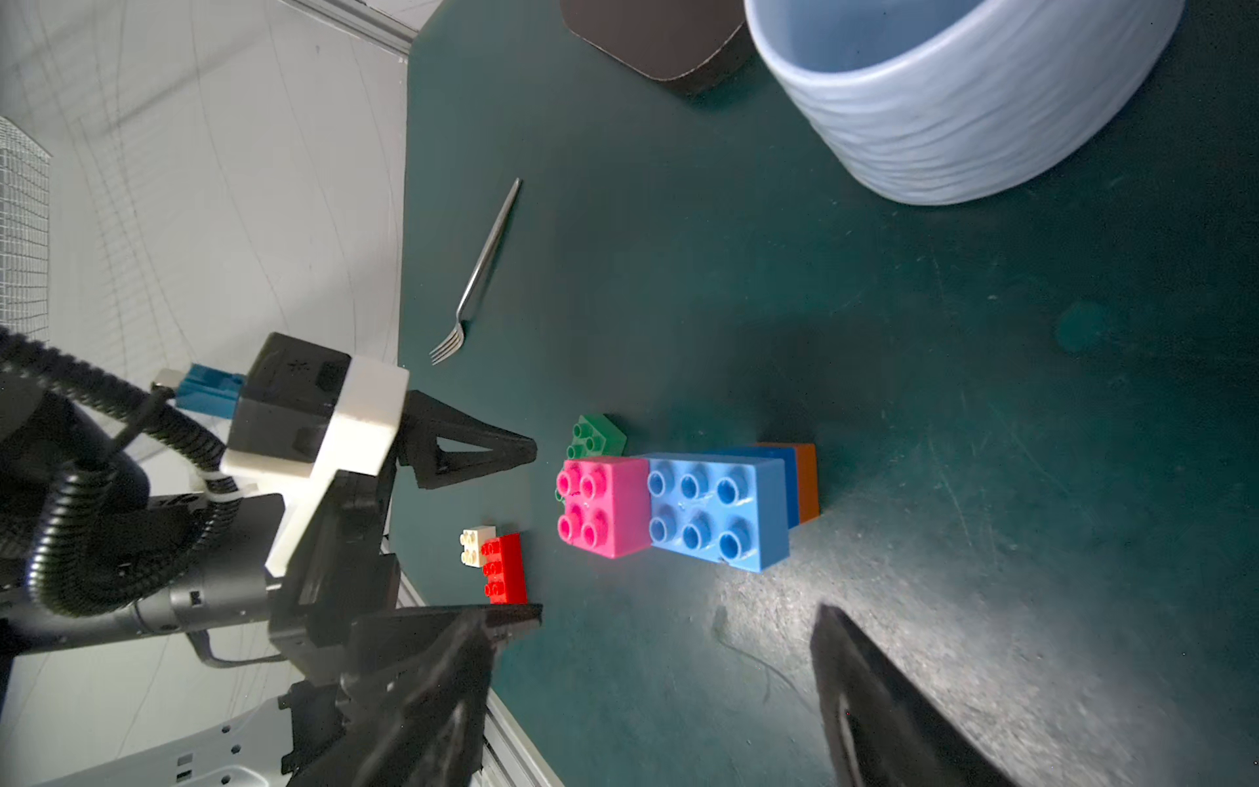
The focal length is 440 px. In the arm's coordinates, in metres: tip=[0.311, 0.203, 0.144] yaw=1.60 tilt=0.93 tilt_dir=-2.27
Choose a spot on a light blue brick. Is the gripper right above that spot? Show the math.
Light blue brick: at (723, 496)
Where the gripper would land: (865, 538)
Offset right in the picture ≈ -0.016 m
Offset up in the picture ≈ 0.021 m
Picture right, in the arm's axes = (cos(yaw), sin(yaw)) = (cos(1.60), sin(1.60)) = (-0.029, 1.000)
Picture up, in the arm's axes = (-sin(yaw), cos(yaw)) = (-1.000, -0.029)
Move = offset right × picture right + offset up × picture up = -0.016 × (-0.029, 1.000) + 0.021 × (-1.000, -0.029) = (-0.021, -0.017) m
Goal = tip + move = (0.311, 0.203) + (-0.021, -0.017) = (0.290, 0.186) m
Distance to move = √((-0.021)² + (-0.017)²) = 0.027 m
Lined up (within 0.02 m)? 0.027 ≥ 0.02, so no
